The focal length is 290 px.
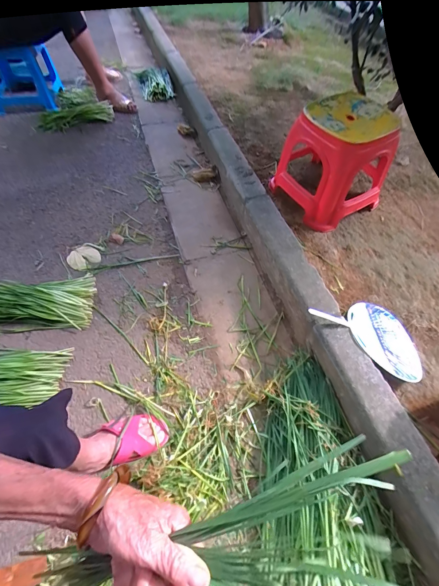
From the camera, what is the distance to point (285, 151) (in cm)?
95.7

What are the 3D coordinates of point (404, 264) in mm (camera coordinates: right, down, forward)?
(605, -93, 951)

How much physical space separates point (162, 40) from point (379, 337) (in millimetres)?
1827

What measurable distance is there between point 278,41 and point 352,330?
7.056 ft

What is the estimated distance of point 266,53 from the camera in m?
1.893

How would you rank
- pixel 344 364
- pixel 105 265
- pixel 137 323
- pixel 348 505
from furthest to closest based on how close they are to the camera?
pixel 105 265 > pixel 137 323 > pixel 344 364 > pixel 348 505

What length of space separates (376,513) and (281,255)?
0.630 m

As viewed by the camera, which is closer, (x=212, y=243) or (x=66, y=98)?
(x=212, y=243)

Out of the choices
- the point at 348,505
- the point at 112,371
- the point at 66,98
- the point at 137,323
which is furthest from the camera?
the point at 66,98

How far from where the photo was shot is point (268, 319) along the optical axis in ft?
2.870

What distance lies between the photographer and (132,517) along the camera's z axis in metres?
0.226

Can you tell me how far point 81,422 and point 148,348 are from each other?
9.16 inches

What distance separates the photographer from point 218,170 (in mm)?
1213

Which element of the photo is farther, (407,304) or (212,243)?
(212,243)

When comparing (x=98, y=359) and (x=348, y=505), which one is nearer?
(x=348, y=505)

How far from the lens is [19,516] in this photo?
0.233 metres

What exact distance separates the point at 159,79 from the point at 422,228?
1.336m

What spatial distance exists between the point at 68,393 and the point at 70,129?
1.427 meters

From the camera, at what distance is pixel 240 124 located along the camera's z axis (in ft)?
4.651

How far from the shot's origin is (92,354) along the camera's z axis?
0.793 meters

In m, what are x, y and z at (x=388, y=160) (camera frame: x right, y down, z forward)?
(0.539, -0.422, 0.927)

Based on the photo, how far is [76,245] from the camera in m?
1.009

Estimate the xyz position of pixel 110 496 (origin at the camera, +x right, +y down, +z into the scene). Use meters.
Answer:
(-0.088, 0.163, 0.233)
